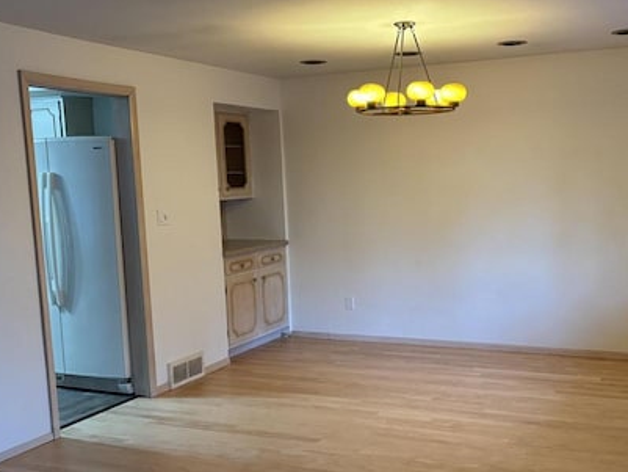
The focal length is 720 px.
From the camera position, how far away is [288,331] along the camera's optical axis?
675cm

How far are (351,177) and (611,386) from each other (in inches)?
110

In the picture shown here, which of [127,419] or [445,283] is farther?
[445,283]

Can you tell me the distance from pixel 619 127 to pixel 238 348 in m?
3.52

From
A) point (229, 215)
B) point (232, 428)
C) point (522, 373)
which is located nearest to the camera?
point (232, 428)

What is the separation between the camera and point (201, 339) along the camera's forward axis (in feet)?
18.0

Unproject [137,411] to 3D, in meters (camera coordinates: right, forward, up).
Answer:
(-1.14, 4.73, -1.14)

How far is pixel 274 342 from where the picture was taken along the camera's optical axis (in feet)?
21.4

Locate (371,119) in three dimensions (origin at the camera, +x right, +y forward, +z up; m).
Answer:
(0.50, 6.16, 0.99)

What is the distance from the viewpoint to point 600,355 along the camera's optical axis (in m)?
5.39

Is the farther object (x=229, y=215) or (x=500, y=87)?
(x=229, y=215)

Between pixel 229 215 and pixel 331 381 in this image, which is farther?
pixel 229 215

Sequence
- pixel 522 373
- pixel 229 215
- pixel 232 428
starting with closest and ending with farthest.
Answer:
1. pixel 232 428
2. pixel 522 373
3. pixel 229 215

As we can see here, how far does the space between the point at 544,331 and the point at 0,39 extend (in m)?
4.23

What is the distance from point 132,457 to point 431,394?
6.39 ft

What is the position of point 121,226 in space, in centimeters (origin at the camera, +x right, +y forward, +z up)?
(-129, 496, 6)

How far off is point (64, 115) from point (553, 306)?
391 centimetres

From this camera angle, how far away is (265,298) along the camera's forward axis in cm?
639

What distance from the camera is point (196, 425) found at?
4378 millimetres

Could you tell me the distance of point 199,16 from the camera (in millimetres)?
3857

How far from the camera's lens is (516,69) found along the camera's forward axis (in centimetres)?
550

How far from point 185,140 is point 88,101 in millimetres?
729

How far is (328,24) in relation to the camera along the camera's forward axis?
13.4ft
